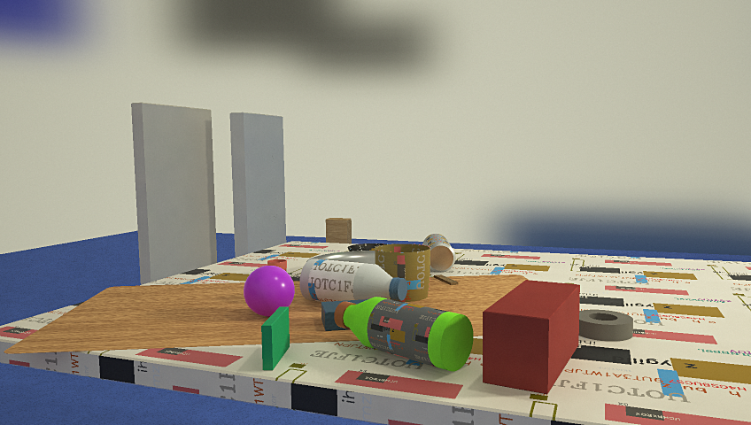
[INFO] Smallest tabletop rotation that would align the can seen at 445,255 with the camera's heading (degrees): 2 degrees
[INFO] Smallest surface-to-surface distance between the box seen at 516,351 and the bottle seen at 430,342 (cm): 2.5 cm
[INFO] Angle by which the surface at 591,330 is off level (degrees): 90 degrees
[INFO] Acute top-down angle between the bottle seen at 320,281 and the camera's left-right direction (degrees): 29 degrees
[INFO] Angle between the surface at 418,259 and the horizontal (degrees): 90 degrees
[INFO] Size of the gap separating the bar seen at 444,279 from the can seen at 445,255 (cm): 3.6 cm
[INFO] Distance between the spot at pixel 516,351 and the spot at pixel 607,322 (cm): 19.5 cm
